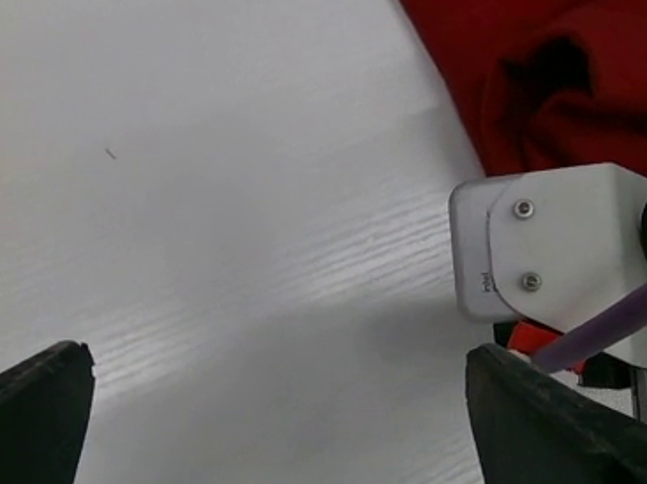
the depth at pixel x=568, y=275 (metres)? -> 0.178 metres
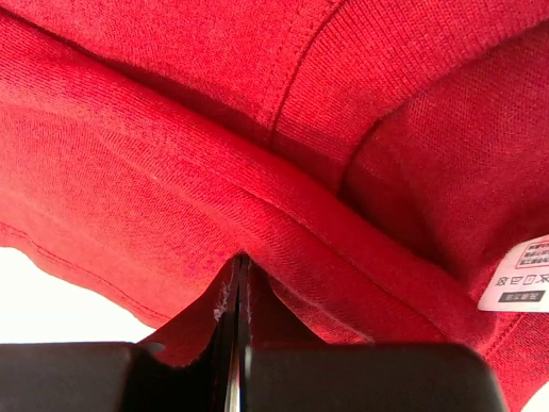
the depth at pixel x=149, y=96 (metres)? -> 0.099 metres
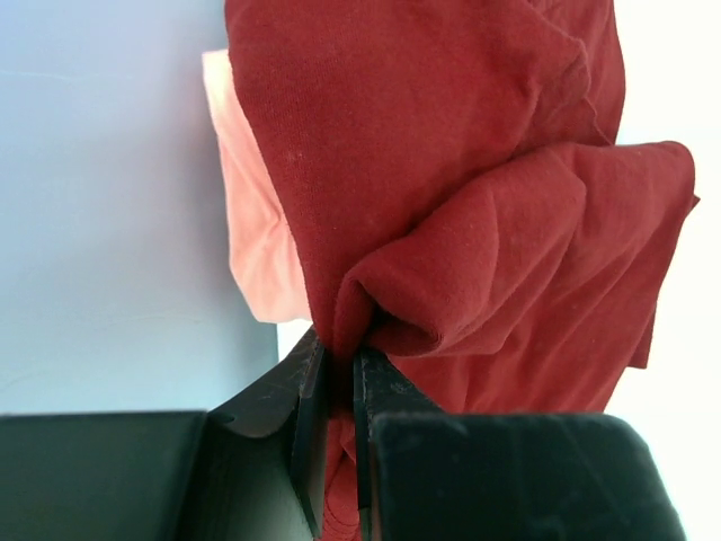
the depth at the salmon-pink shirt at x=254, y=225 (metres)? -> 0.319 metres
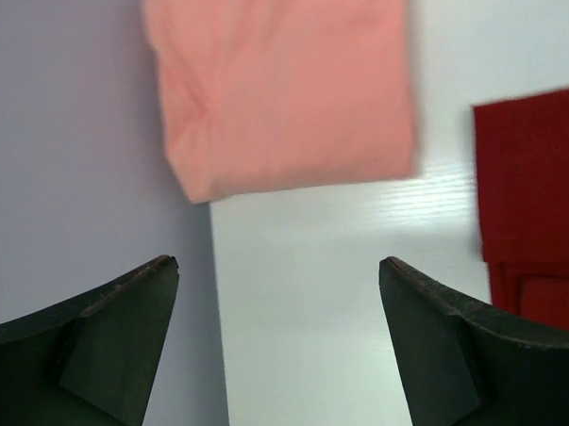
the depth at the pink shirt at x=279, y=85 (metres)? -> 0.282 metres
